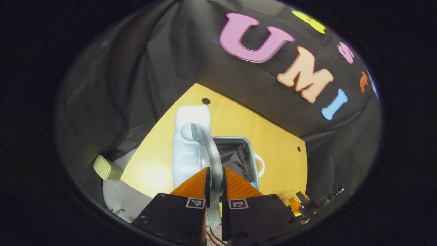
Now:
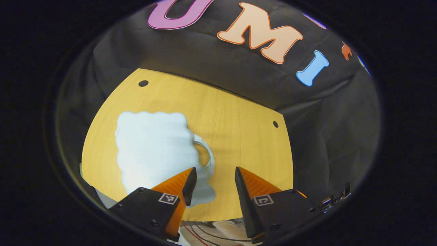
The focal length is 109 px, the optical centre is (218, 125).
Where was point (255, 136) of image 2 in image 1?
[285, 157]
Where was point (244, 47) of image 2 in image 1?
[291, 88]
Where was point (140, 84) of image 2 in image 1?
[203, 101]
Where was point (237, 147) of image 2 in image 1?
[274, 163]
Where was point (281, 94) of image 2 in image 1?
[307, 125]
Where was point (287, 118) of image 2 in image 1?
[308, 144]
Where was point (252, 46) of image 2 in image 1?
[297, 89]
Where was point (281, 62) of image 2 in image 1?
[313, 101]
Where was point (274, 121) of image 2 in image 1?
[298, 146]
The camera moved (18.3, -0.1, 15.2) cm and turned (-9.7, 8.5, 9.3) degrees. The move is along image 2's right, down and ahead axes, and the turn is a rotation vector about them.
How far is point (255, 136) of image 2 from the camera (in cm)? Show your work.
Match in image 1: (285, 157)
Lens distortion: too large to triangulate
Estimated depth ≈ 53.3 cm
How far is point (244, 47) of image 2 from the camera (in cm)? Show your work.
Match in image 1: (291, 88)
Lens distortion: too large to triangulate
Estimated depth ≈ 33.4 cm
